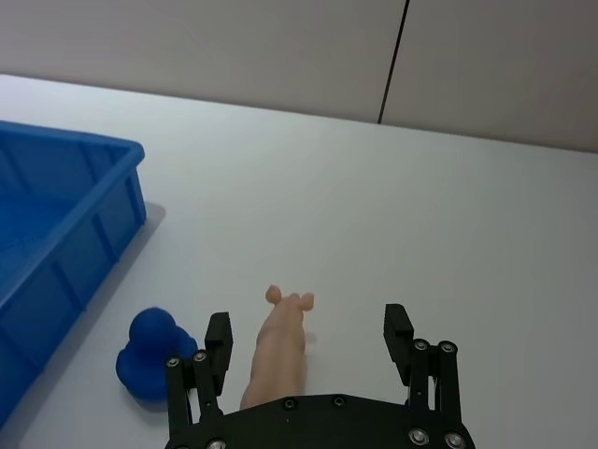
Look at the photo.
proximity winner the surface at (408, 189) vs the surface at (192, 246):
The surface at (192, 246)
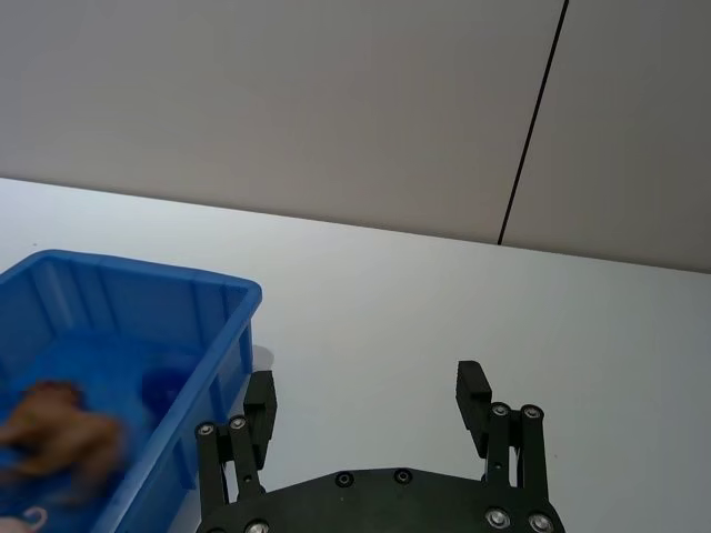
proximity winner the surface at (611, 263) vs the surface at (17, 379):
The surface at (17, 379)
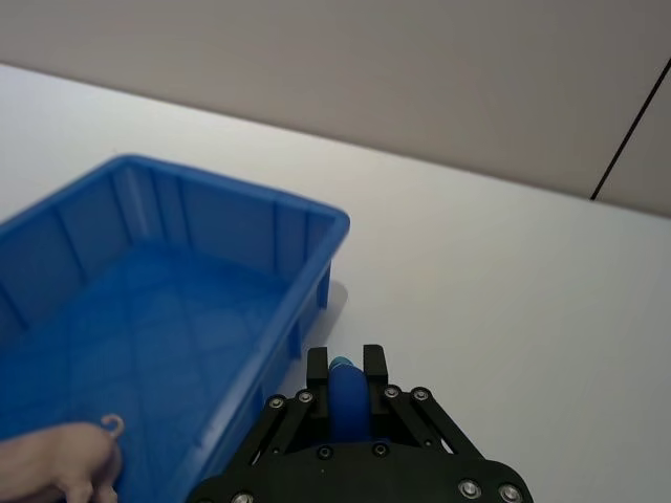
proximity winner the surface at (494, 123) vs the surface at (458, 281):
The surface at (458, 281)
